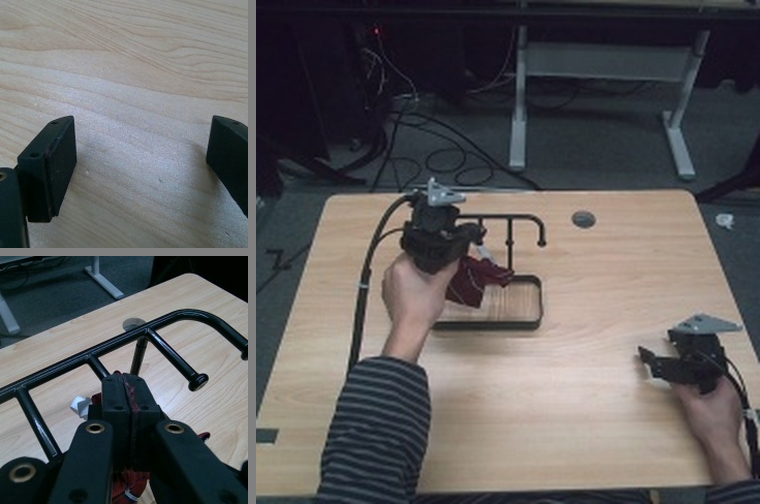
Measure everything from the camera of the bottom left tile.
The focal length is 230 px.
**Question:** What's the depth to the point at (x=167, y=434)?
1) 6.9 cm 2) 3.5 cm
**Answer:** 1

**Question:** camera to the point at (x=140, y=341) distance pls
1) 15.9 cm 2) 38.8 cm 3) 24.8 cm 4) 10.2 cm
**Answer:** 1

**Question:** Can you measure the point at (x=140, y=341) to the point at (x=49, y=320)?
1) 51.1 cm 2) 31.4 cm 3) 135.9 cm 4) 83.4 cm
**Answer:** 3

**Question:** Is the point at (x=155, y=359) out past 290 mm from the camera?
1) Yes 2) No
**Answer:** 1

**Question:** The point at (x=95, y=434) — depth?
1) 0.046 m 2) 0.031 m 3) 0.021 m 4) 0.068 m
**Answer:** 4

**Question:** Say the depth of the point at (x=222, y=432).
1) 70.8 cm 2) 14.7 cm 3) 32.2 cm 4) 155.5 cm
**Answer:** 3

